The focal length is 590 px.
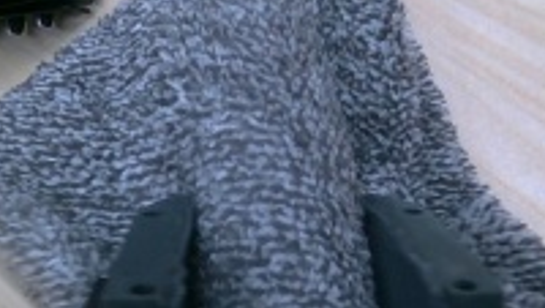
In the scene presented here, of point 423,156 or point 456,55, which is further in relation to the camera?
point 456,55

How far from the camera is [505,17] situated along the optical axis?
0.147 metres

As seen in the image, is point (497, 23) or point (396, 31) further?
point (497, 23)

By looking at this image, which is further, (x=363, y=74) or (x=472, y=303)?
(x=363, y=74)

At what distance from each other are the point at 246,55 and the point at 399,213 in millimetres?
36

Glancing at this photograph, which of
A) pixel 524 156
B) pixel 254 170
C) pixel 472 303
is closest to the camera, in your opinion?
pixel 472 303

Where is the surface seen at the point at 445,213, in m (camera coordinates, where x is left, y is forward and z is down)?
(-0.029, 0.101, 0.010)

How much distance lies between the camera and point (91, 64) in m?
0.111

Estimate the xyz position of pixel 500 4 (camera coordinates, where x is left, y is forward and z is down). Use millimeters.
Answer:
(-54, 149, -35)

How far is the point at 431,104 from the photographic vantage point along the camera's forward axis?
0.109 metres

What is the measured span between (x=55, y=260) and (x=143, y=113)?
2.9 cm

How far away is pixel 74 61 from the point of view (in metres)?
0.112

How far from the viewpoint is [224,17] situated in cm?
10.6

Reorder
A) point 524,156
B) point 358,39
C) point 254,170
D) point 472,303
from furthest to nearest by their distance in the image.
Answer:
point 524,156
point 358,39
point 254,170
point 472,303

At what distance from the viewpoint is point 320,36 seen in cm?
10.9

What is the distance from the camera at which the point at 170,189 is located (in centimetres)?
9.6

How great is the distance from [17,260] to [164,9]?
5.3 centimetres

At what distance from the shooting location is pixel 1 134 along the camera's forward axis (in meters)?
0.105

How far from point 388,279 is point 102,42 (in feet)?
0.229

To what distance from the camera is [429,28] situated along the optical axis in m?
0.147

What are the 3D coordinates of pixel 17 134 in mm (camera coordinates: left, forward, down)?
(46, 104, -3)

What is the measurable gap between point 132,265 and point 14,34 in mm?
102
